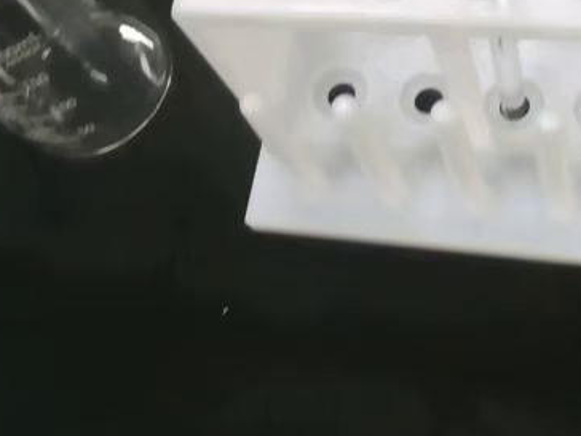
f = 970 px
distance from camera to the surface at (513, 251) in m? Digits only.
0.291
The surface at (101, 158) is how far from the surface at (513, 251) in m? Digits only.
0.150
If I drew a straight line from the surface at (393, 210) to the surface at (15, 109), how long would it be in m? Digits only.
0.125
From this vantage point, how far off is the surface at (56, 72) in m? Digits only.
0.309
